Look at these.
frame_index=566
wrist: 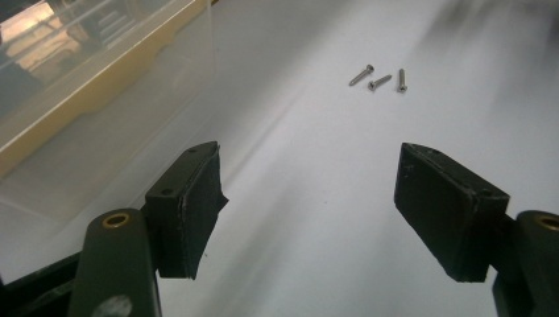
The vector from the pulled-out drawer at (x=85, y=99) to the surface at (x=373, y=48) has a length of 8.6 inches.
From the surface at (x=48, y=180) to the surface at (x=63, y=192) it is 0.5 inches.
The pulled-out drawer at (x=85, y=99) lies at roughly 6.9 inches from the camera.
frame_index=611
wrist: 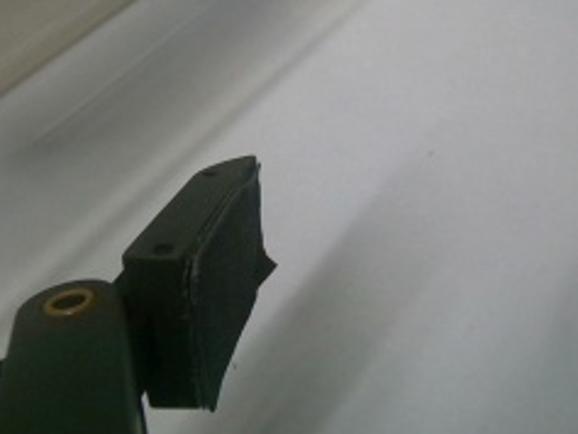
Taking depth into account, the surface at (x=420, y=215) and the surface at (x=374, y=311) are 1.3 inches apart.
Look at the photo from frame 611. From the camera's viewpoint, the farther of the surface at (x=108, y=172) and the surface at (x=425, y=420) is the surface at (x=108, y=172).
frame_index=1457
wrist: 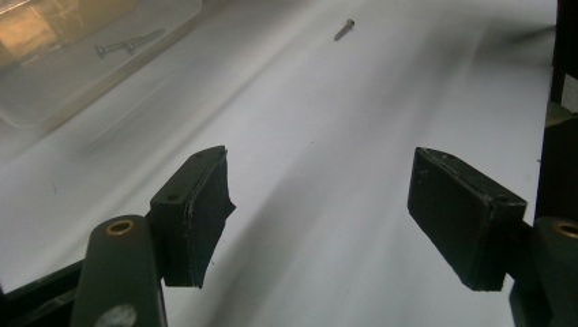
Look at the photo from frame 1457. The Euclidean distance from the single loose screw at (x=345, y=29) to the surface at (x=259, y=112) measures 4.4 inches.
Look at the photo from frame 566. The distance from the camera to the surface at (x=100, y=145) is 6.9 inches.
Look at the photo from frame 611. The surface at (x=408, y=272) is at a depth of 5.9 inches.
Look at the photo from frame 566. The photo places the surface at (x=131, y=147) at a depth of 7.0 inches.
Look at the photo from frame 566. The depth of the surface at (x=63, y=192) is 6.3 inches.
